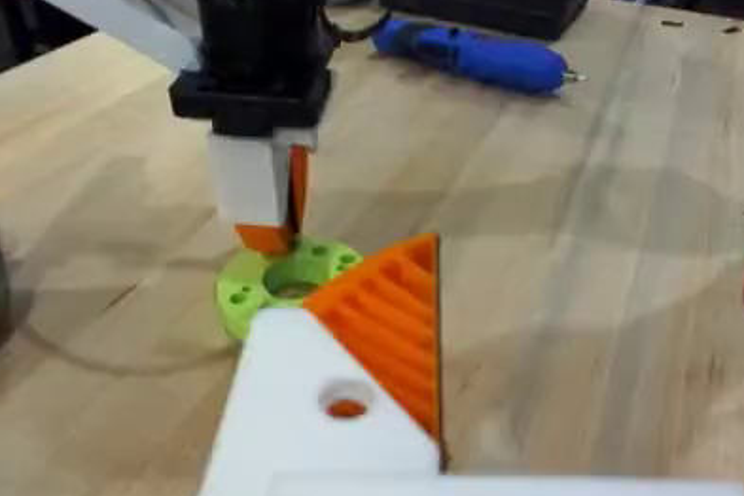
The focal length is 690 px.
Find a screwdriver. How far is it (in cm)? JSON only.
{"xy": [468, 55], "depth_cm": 66.8}
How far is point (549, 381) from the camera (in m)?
0.375
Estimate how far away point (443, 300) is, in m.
0.422
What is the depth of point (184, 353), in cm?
37.8
